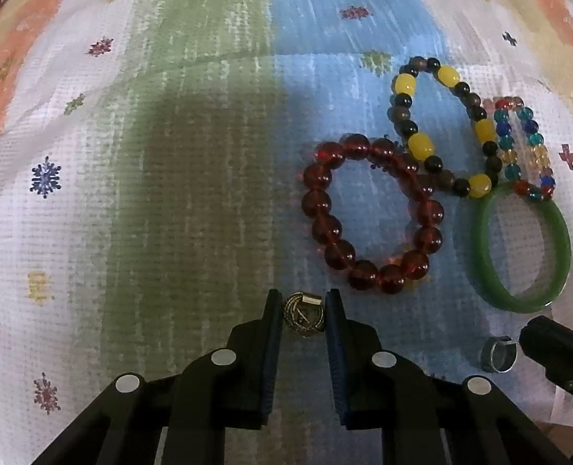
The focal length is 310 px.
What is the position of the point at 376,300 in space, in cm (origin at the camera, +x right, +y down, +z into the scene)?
(3.9, 3.0, 13.0)

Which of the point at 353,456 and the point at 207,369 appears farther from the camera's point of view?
the point at 353,456

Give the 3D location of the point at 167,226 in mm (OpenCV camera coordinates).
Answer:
(-54, -2, 136)

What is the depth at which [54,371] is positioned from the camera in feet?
0.374

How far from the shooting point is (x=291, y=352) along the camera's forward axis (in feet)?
0.405

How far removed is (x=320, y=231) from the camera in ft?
0.447

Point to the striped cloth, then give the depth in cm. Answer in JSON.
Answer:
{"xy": [94, 144], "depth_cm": 14.4}

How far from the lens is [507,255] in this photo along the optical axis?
0.437 ft

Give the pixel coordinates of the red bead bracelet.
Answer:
(372,215)

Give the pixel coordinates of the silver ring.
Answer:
(497,351)

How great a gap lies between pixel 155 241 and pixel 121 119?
75mm

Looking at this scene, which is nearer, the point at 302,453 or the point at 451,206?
the point at 302,453

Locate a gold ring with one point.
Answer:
(300, 319)

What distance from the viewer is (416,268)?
0.130 meters

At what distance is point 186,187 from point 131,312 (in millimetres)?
63

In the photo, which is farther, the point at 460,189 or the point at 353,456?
the point at 460,189

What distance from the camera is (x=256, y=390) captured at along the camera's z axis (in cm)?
7.2

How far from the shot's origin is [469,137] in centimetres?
14.9

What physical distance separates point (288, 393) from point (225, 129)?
0.125 metres

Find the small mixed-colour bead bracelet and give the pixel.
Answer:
[521,146]

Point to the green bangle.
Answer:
(521, 252)

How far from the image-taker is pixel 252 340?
0.090 m

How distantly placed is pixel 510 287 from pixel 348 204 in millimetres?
97
